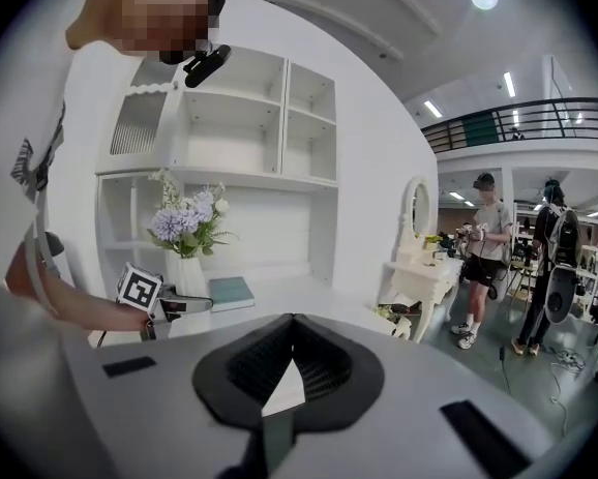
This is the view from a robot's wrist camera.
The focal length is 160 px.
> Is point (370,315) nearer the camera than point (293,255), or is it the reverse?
point (370,315)
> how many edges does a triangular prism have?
A triangular prism has 9 edges.
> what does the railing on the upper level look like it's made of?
Dark painted metal
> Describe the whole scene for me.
A wide fisheye shot shows a white desk and shelving unit with a vase of purple and white flowers and a teal book on it. An arm with a device carrying a black-and-white square marker reaches in from the left. On the right there's an ornate cream vanity with an oval mirror, and two people stand in a large indoor space with a railed upper level.
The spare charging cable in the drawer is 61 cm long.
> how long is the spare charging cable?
The spare charging cable is 61 cm long.
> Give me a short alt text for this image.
Fisheye view from a gripper camera facing a white desk with shelves, a vase of flowers and a book, with two people standing off to the right.
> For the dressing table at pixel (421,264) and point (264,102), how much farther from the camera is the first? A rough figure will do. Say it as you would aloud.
sixty-one centimetres
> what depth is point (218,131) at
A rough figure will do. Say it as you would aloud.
sixty-five centimetres
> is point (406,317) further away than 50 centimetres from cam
yes
